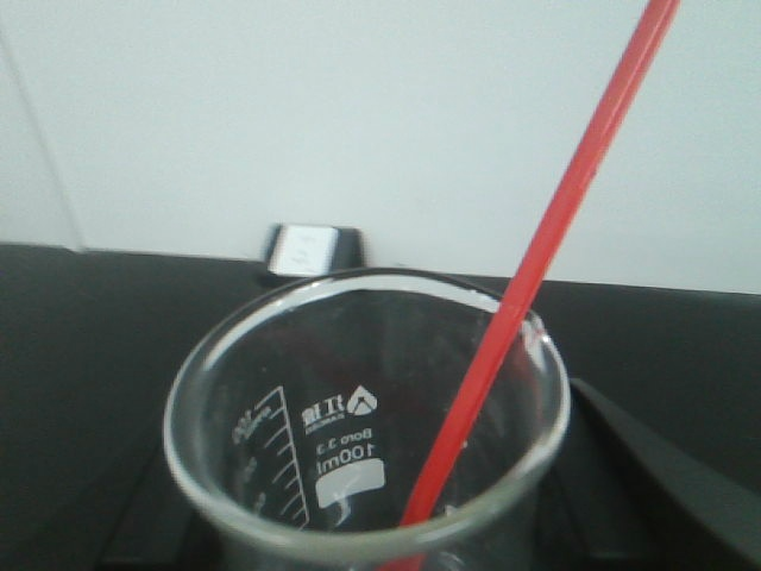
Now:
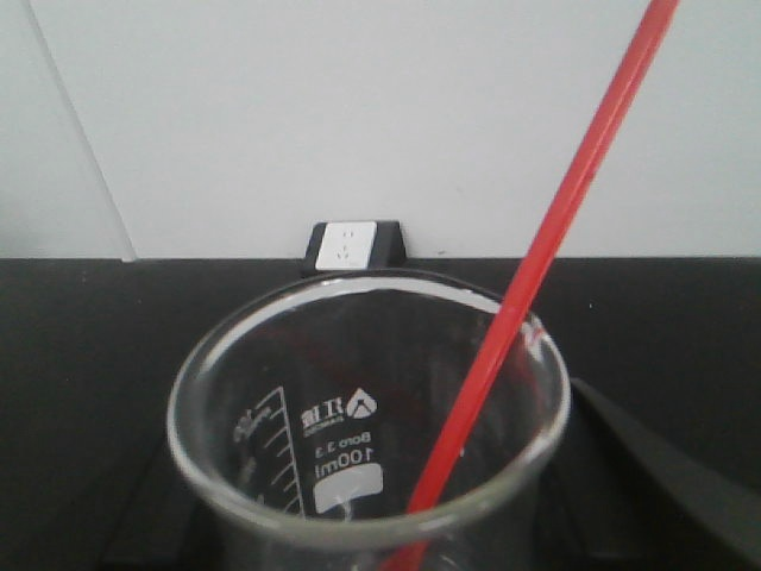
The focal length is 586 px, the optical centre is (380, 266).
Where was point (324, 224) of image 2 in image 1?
[279, 226]
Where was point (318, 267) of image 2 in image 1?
[273, 270]
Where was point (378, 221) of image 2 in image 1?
[338, 228]
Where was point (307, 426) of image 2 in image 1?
moved
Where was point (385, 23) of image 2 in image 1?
[359, 27]
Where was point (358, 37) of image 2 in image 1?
[330, 39]
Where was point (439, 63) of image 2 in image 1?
[411, 73]
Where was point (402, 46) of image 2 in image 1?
[374, 53]
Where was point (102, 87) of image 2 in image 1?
[59, 68]
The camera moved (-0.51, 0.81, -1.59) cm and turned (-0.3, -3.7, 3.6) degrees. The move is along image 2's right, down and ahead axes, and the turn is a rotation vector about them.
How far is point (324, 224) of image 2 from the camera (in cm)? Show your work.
Same point in image 1: (279, 226)
Lens distortion: small
Without the rotation = (279, 226) rotated by (0.3, 3.7, -3.6) degrees = (315, 228)
Disparity in x = 315 - 324 = -9 px, too small to triangulate
Estimated depth ≈ 93.5 cm
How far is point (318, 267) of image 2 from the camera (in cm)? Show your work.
Same point in image 1: (273, 270)
Lens distortion: small
Without the rotation = (273, 270) rotated by (0.3, 3.7, -3.6) degrees = (312, 272)
Disparity in x = 312 - 318 = -6 px, too small to triangulate
Estimated depth ≈ 88.8 cm
